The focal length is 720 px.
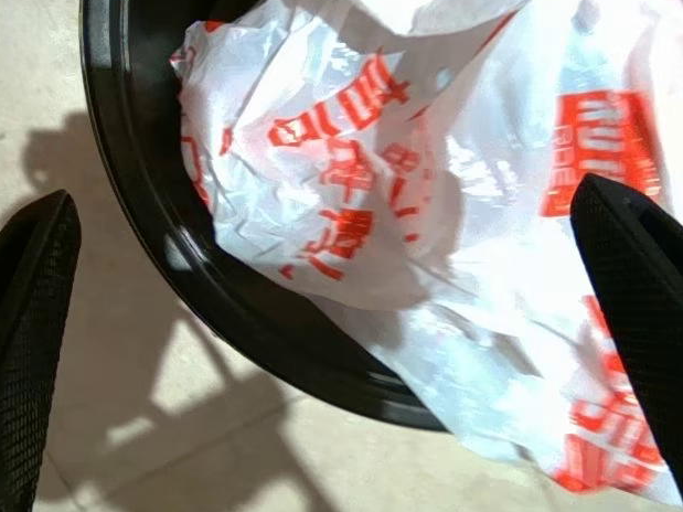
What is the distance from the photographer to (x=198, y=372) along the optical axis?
19.42 inches

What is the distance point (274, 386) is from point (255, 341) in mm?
289

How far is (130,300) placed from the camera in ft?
1.561

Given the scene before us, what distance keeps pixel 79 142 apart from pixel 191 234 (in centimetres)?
27.2

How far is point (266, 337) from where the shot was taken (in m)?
0.225

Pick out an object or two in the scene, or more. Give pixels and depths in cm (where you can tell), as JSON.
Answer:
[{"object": "new bag", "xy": [392, 166]}, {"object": "bin", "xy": [107, 87], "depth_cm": 20.7}]

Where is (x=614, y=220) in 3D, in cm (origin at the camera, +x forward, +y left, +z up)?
(11.1, -4.0, 0.5)

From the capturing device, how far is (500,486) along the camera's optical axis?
0.555 m

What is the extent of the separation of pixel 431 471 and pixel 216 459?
159 mm

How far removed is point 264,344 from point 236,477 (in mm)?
317

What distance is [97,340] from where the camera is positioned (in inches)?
18.67

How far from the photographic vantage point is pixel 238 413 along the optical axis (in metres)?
0.503

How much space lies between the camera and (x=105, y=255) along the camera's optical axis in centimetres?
46.7

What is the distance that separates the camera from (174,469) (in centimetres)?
49.9

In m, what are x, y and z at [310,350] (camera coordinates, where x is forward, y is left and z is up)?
(0.231, 0.011, -0.030)
